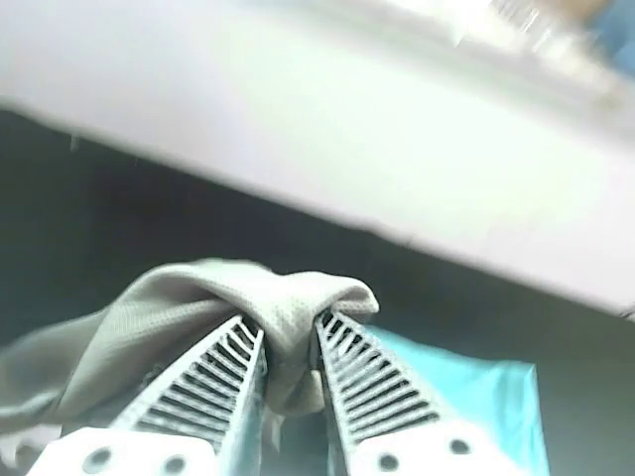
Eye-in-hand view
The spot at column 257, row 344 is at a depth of 111 millimeters.
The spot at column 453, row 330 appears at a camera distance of 485 millimeters.
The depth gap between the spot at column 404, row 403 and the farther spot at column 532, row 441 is 325 millimeters.
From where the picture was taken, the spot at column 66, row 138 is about 515 millimeters away.
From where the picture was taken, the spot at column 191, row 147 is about 533 millimeters away.
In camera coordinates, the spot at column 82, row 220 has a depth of 448 millimeters.
